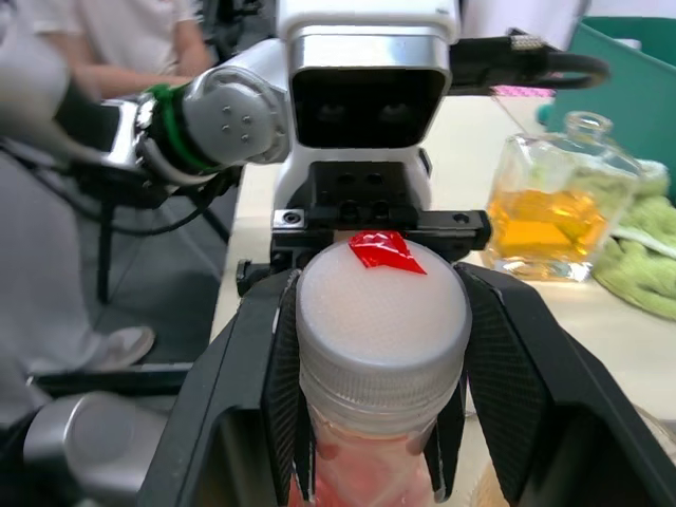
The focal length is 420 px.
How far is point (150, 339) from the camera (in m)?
1.089
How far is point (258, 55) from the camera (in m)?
0.225
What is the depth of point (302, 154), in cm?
14.3
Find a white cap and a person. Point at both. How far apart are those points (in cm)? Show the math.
White cap: at (382, 306), depth ≈ 8.2 cm
Person: at (138, 43), depth ≈ 97.1 cm
Difference across the image ≈ 69.6 cm
Depth difference = 97.1 - 8.2 = 88.9 cm
Total distance = sqrt(difference across the image^2 + depth difference^2) = sqrt(69.6^2 + 88.9^2) = 112.9 cm
